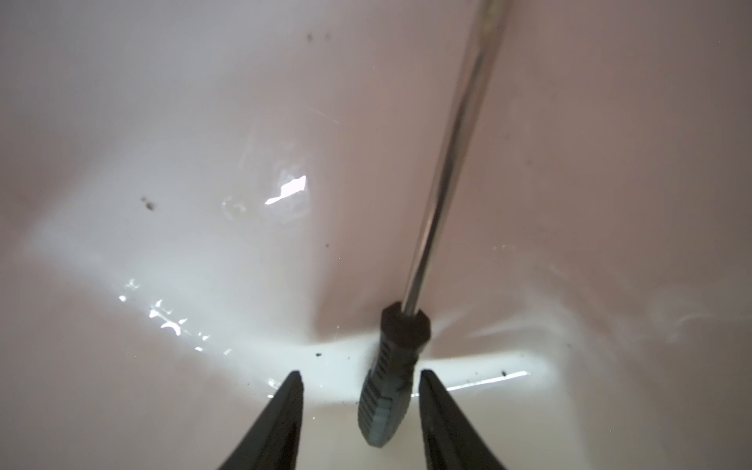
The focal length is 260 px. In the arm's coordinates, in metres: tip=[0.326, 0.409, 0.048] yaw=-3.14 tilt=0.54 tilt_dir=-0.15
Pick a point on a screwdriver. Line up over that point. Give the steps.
Screwdriver: at (396, 349)
Spot straight below the gripper: (376, 372)
Gap right in the picture ~ 0.007 m
Gap up in the picture ~ 0.015 m
Picture right, in the arm's axes = (cos(yaw), sin(yaw)) = (cos(-3.14), sin(-3.14)) = (-1.000, -0.002)
Picture up, in the arm's axes = (-sin(yaw), cos(yaw)) = (0.002, -1.000)
Move = gap right * picture right + gap up * picture up = 0.007 * (-1.000, -0.002) + 0.015 * (0.002, -1.000) = (-0.007, -0.015) m
New position = tip + move = (0.326, 0.409) + (-0.007, -0.015) = (0.319, 0.394) m
Distance to move = sqrt((-0.007)**2 + (-0.015)**2) = 0.017 m
Lined up already (within 0.02 m)? 0.017 < 0.02, so yes
